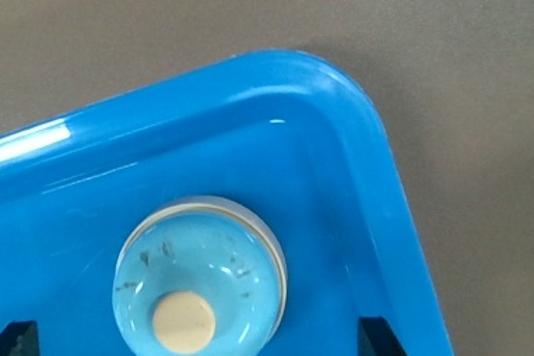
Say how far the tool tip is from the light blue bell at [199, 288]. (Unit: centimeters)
1.3 centimeters
